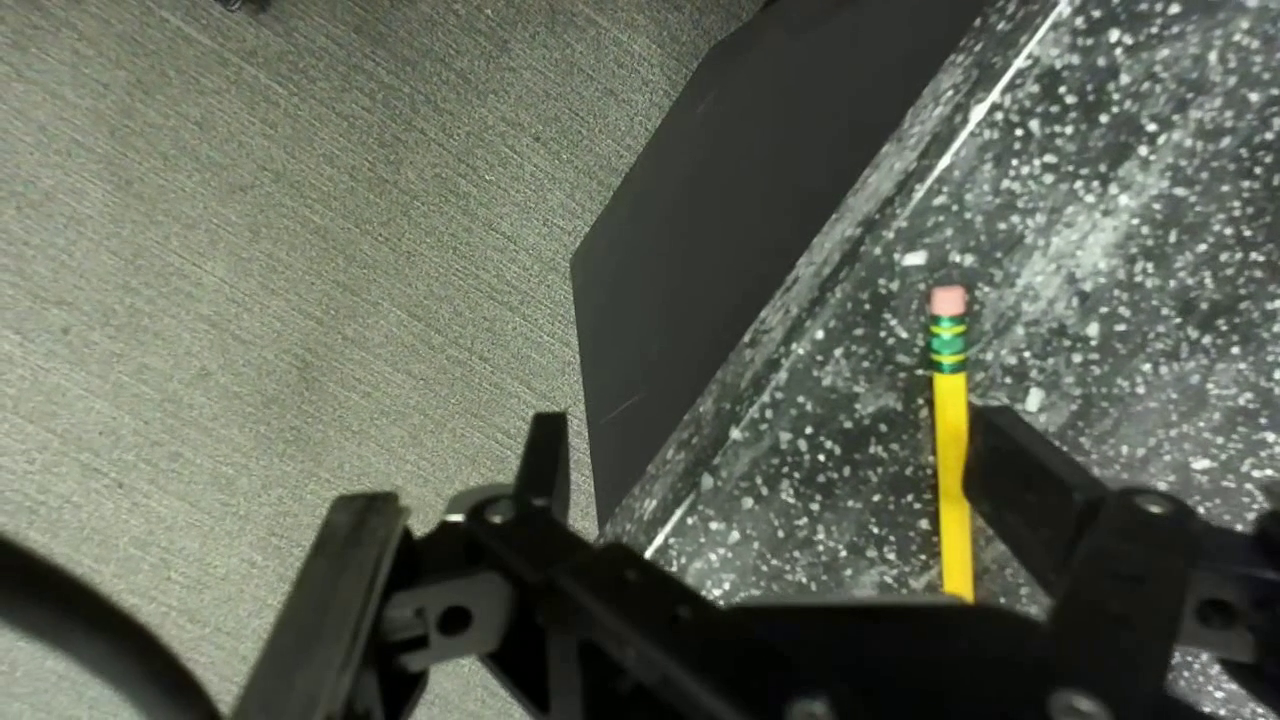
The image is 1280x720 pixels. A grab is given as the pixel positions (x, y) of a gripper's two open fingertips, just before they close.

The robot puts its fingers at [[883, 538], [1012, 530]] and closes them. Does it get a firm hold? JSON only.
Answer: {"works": true}

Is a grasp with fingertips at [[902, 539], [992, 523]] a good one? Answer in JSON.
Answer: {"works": true}

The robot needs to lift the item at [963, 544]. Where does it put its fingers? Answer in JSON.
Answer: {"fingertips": [[883, 448], [993, 433]]}

